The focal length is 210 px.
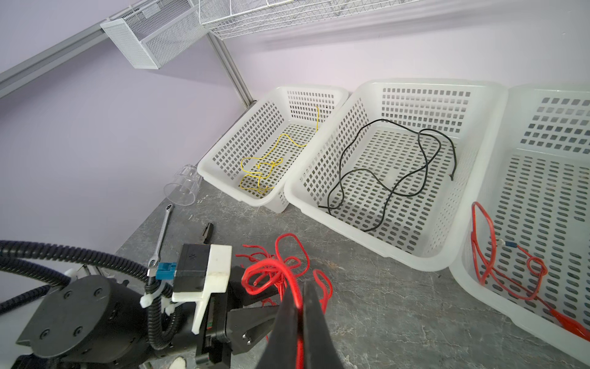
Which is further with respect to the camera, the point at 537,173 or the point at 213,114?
the point at 213,114

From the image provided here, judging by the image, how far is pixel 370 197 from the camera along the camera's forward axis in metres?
0.418

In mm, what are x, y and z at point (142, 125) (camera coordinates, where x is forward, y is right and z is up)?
(622, -468, 146)

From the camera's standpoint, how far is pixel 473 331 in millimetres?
266

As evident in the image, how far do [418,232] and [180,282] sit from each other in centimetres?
34.9

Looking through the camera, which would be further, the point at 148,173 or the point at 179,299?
the point at 148,173

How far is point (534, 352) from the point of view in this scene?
239 mm

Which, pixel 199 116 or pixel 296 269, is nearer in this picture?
pixel 296 269

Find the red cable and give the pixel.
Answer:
[277,271]

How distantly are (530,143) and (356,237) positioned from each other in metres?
0.364

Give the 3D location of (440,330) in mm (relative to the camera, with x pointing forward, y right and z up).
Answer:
(276, 190, -191)

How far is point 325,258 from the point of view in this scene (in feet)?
1.251

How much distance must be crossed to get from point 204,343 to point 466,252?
12.50 inches

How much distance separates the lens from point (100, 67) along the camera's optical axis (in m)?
0.525

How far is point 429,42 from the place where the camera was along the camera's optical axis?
1.436 ft

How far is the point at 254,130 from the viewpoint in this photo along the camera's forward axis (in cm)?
60.3

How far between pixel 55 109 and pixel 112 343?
57.6 cm

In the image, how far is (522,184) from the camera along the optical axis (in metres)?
0.339
